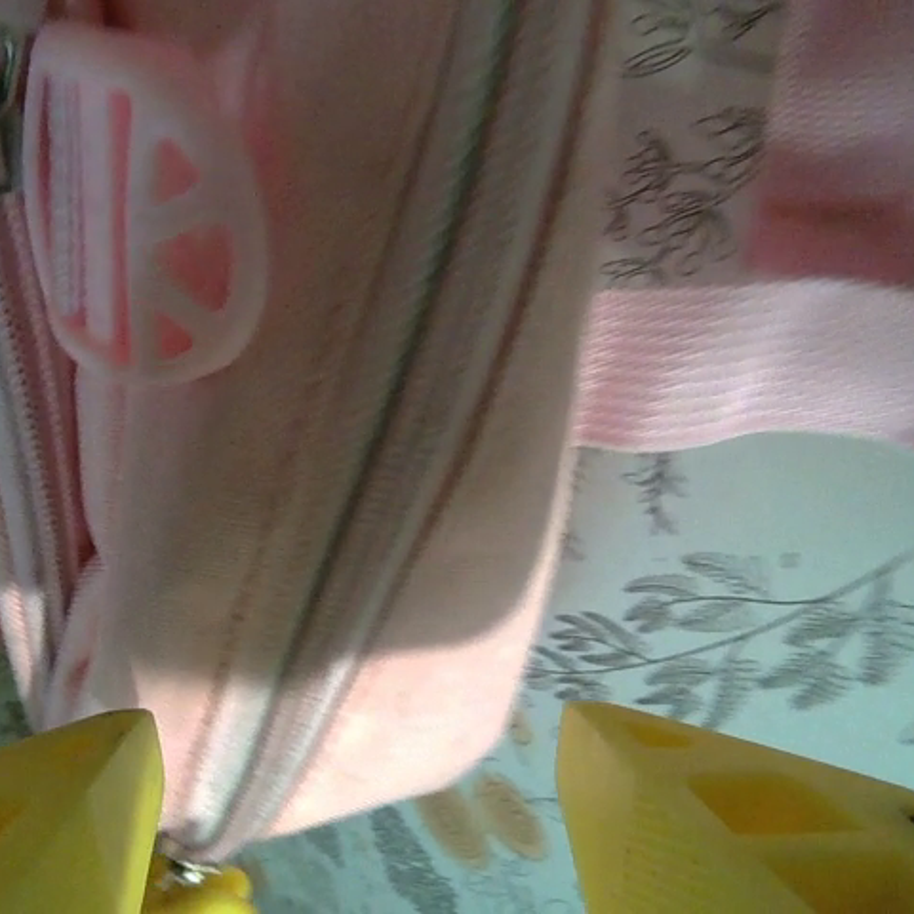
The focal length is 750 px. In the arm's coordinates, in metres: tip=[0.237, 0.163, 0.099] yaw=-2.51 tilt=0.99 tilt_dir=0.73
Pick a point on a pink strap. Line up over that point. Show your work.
Pink strap: pixel (764, 372)
Spot straight below the gripper: (751, 512)
Error right in the image ≈ -0.004 m
Error up in the image ≈ 0.027 m
Image right, in the arm's axes = (cos(yaw), sin(yaw)) = (cos(-2.51), sin(-2.51)) = (-0.807, -0.590)
Image up, in the arm's axes = (-sin(yaw), cos(yaw)) = (0.590, -0.807)
Move = error right × image right + error up × image up = -0.004 × (-0.807, -0.590) + 0.027 × (0.590, -0.807) = (0.019, -0.019) m
New position = tip + move = (0.237, 0.163) + (0.019, -0.019) = (0.256, 0.144) m
Length of the move = √(0.019² + (-0.019)²) = 0.027 m
Lined up to begin with (within 0.02 m)? 0.027 ≥ 0.02, so no
